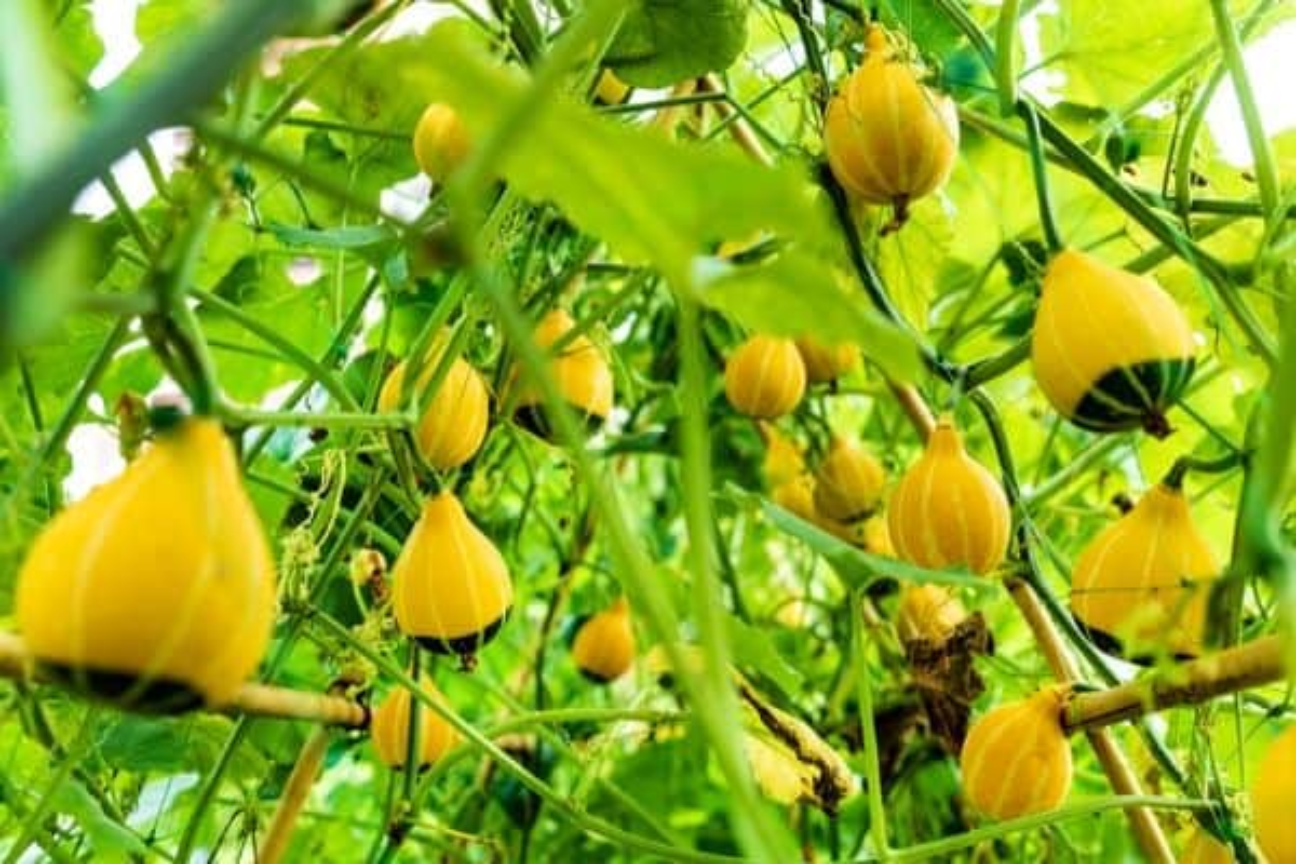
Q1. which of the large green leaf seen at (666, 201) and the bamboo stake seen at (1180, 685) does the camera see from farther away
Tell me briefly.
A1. The bamboo stake is the farther one.

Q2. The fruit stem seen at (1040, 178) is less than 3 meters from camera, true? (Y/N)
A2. Y

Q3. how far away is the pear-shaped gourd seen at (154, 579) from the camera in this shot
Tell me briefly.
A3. About 0.857 meters.

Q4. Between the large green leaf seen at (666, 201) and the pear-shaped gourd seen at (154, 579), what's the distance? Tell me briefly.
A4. About 0.223 meters.

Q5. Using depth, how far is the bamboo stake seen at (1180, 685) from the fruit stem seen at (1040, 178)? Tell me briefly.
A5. Roughly 0.307 meters.

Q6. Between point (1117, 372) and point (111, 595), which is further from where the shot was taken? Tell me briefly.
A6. The farther one is point (1117, 372).

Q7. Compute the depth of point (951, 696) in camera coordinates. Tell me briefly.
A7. Depth: 1.633 meters.

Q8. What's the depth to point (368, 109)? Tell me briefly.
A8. Estimated at 1.775 meters.

